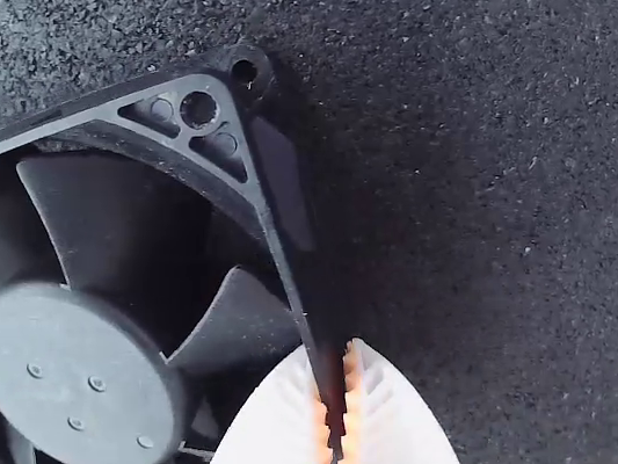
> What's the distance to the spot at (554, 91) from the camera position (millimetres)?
Its depth is about 100 millimetres.
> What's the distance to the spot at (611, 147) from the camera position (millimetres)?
Its depth is about 103 millimetres.
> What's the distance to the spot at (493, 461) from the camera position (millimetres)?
Its depth is about 136 millimetres.
